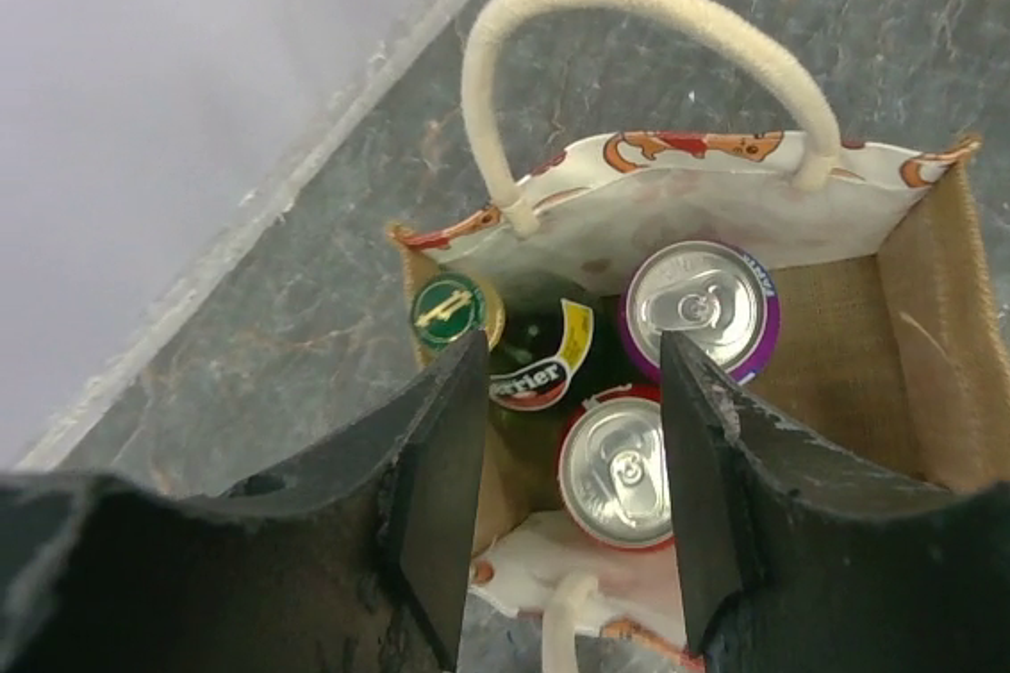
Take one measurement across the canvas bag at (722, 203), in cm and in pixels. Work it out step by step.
Real size ≈ 17.7 cm
Endpoints: (462, 111), (991, 299)
Size in pixels = √((991 − 462)² + (299 − 111)²) = 561 px
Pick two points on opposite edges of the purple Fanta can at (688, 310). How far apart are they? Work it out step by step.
Real size ≈ 6.1 cm
Endpoints: (621, 308), (778, 314)
Size in pixels = √((778 − 621)² + (314 − 308)²) = 157 px
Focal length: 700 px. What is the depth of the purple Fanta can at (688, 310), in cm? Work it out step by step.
Distance = focal length × real size ÷ size in pixels = 700 × 6.1 ÷ 157 = 27.2 cm
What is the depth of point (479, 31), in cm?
18.1
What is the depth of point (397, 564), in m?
0.074
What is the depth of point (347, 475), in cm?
7.6
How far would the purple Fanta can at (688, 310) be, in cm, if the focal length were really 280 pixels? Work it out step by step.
Distance = focal length × real size ÷ size in pixels = 280 × 6.1 ÷ 157 = 10.9 cm
